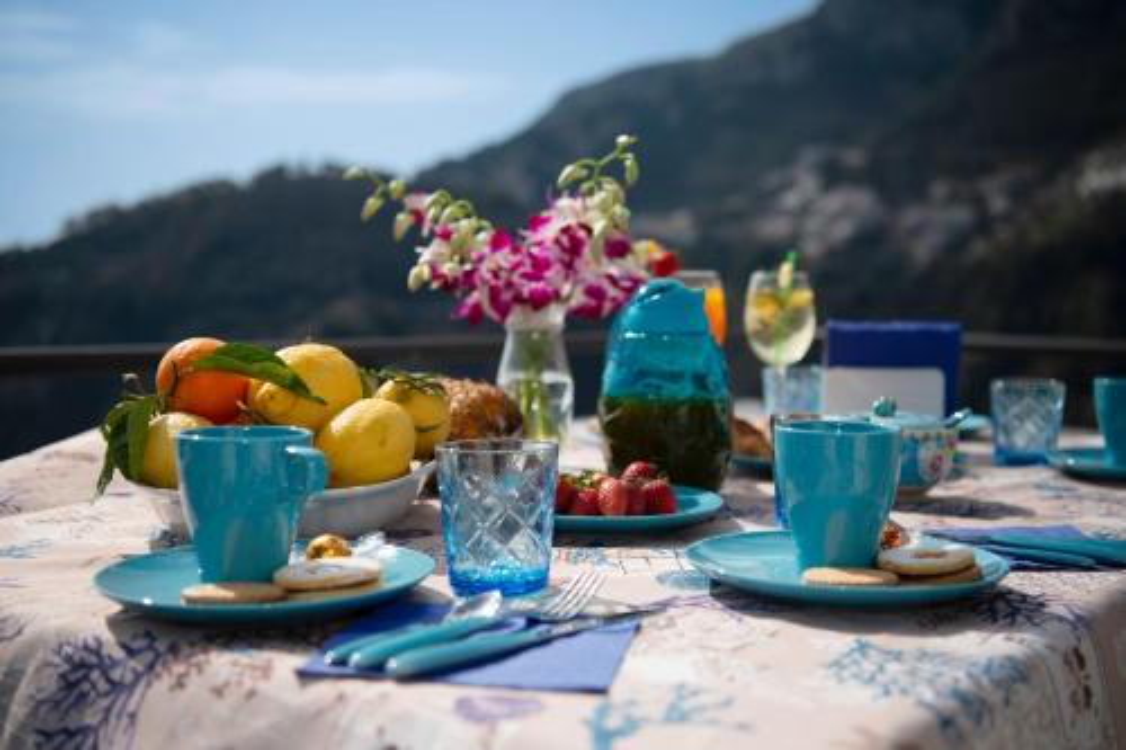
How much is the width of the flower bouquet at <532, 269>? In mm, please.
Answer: 330 millimeters
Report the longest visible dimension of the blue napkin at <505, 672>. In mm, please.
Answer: 195 millimeters
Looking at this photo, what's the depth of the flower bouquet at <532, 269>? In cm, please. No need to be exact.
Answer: 192 centimeters
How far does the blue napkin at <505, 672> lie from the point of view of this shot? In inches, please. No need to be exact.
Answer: 44 inches
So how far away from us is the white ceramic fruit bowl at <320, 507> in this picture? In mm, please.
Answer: 1474 millimeters
